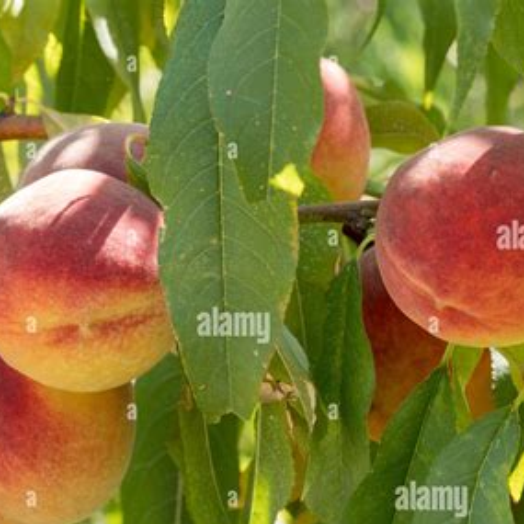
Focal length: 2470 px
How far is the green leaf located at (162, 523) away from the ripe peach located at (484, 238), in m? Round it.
0.25 m
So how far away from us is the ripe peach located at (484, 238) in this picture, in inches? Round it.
31 in
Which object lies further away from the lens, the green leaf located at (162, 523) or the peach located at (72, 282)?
The green leaf
